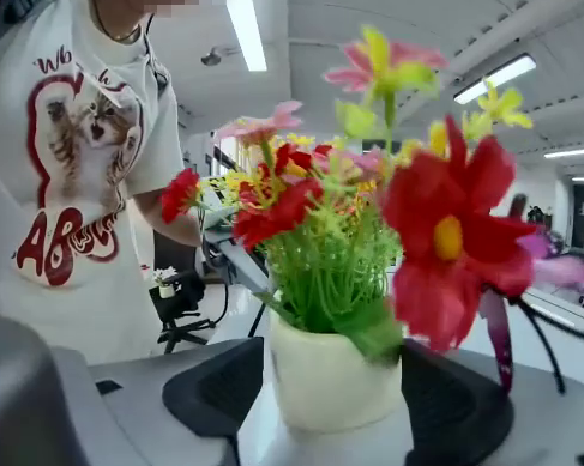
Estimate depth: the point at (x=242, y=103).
2880 millimeters
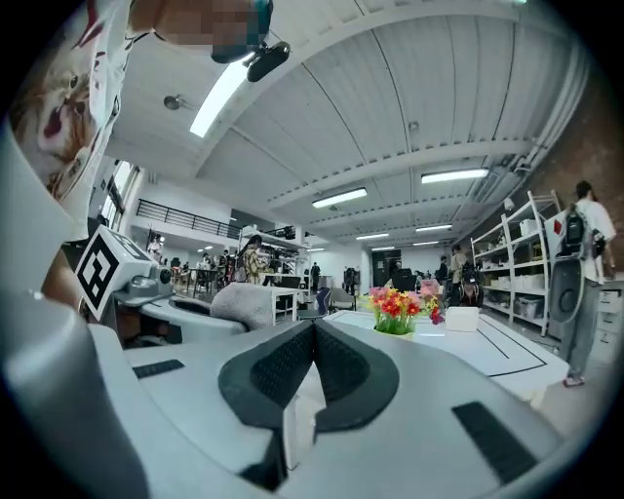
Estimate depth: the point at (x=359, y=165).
2438 millimeters
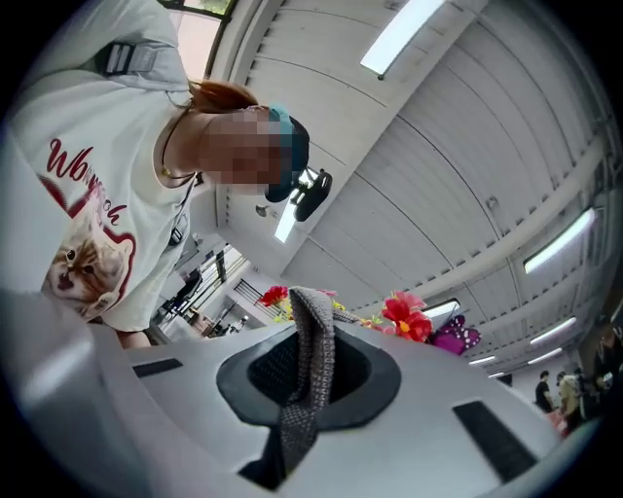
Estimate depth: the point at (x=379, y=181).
1495 millimeters
